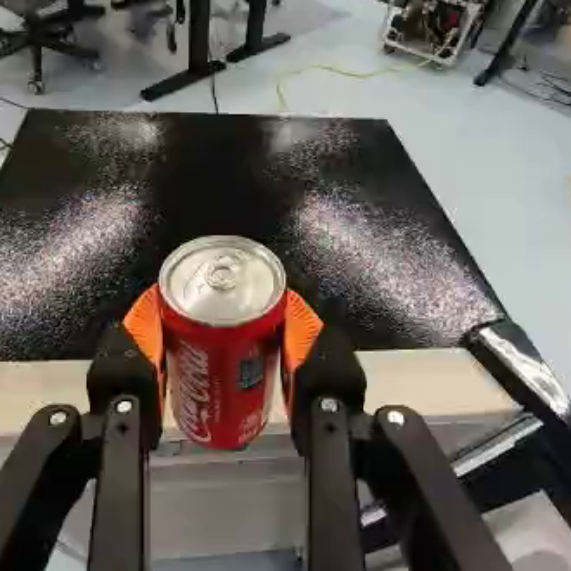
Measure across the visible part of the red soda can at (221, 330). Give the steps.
Real span ≈ 10.6 cm
Opposite edges: (221, 236), (221, 445)
Span in the image = 445 − 236 = 209 px
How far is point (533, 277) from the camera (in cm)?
148.8
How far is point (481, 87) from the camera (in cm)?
253.4
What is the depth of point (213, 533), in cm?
78.3
